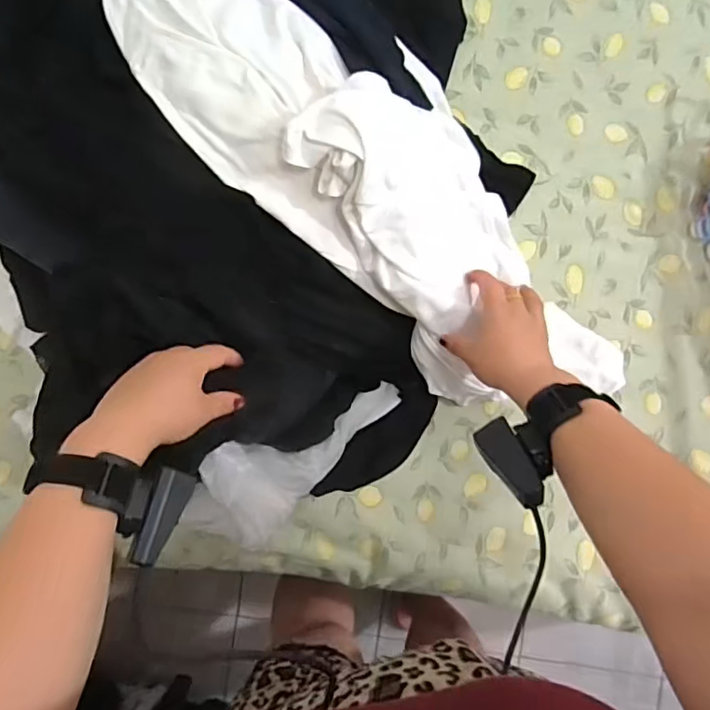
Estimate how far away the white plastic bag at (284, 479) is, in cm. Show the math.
Edge pixels: (385, 382), (236, 540)
True span ≈ 23.3 cm
Span in pixels = √((385 - 236)² + (540 - 382)²) = 217 px
Focal length ≈ 560 px
Depth = focal length · true span / span in pixels = 560 · 23.3 / 217 = 60.1 cm
